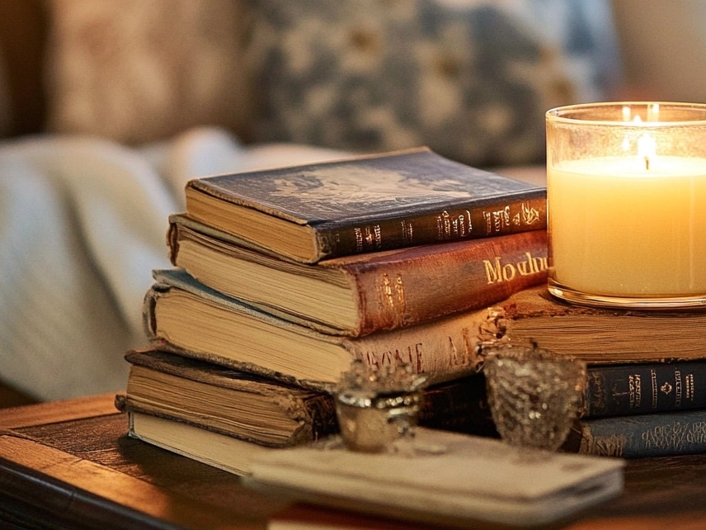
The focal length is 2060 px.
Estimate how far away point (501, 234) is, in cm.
115.9
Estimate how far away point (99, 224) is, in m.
1.592
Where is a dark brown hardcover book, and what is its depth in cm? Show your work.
Position in the image: (363, 276)
Endpoints: (171, 262), (543, 280)
Size in pixels = sqrt((543 - 171)^2 + (280 - 262)^2) = 372 px
Real size ≈ 19.7 cm
Distance = focal length * real size / size in pixels = 2060 * 19.7 / 372 = 109.1 cm
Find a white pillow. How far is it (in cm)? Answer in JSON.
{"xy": [692, 6], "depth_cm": 230.1}
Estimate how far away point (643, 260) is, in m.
1.100
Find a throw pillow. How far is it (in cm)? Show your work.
Position in the image: (416, 43)
Endpoints: (255, 17), (615, 68)
Size in pixels = sqrt((615 - 255)^2 + (68 - 17)^2) = 364 px
Real size ≈ 35.3 cm
Distance = focal length * real size / size in pixels = 2060 * 35.3 / 364 = 199.8 cm
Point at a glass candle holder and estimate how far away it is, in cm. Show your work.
Position in the image: (647, 203)
Endpoints: (632, 101), (661, 306)
Size in pixels = sqrt((661 - 632)^2 + (306 - 101)^2) = 207 px
Real size ≈ 11.1 cm
Distance = focal length * real size / size in pixels = 2060 * 11.1 / 207 = 110.5 cm
